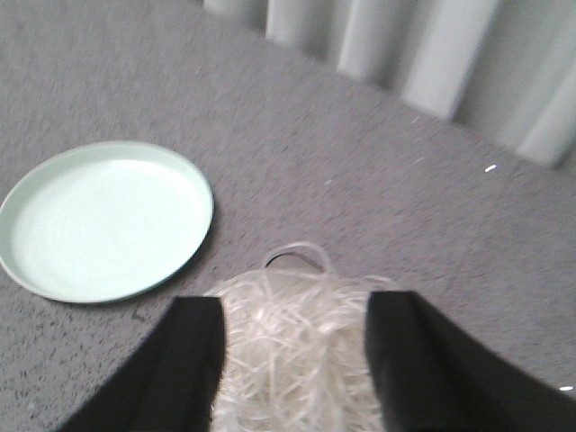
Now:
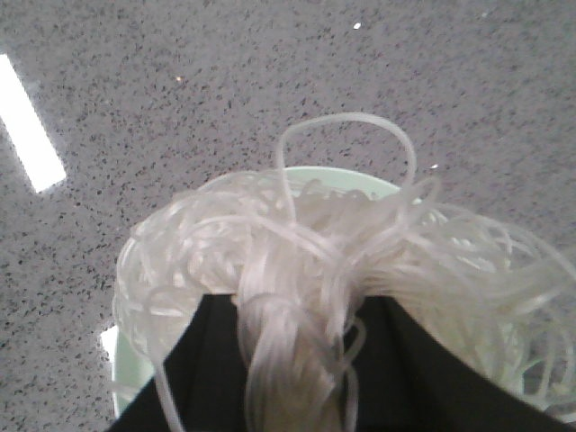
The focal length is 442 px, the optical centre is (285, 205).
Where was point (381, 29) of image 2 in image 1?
[138, 80]
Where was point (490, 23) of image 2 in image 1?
[201, 71]
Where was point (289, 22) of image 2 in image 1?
[81, 84]
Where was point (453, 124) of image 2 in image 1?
[183, 119]
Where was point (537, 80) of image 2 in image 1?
[227, 94]
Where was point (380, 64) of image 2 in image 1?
[139, 97]
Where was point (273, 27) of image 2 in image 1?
[71, 87]
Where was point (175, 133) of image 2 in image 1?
[14, 147]
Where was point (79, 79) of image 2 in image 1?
out of view
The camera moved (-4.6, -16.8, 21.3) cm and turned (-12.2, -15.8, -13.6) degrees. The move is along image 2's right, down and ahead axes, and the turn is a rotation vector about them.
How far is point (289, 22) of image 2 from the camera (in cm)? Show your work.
Same point in image 1: (81, 84)
Lens distortion: small
Corrected for the turn = (81, 84) rotated by (12.2, 15.8, 13.6) degrees = (248, -43)
Shift in y = -43 - 22 = -65 px
Pixels from centre = -43 - 205 = -248 px
Depth = (focal length * move down - pixels from centre * move ahead) / shift = (442 * (-16.8) - (-248) * 21.3) / (-65) = (-7425.6 - (-5282.4)) / (-65) = -2143.2 / (-65) = 33.0 cm
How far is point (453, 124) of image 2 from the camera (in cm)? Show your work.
Same point in image 1: (183, 119)
Lens distortion: small
Corrected for the turn = (183, 119) rotated by (12.2, 15.8, 13.6) degrees = (339, 10)
Shift in x = 339 - 453 = -114 px
Pixels from centre = 339 - 285 = 54 px
Depth = (focal length * move right - pixels from centre * move ahead) / shift = (442 * (-4.6) - 54 * 21.3) / (-114) = (-2033.2 - 1150.2) / (-114) = -3183.4 / (-114) = 27.9 cm
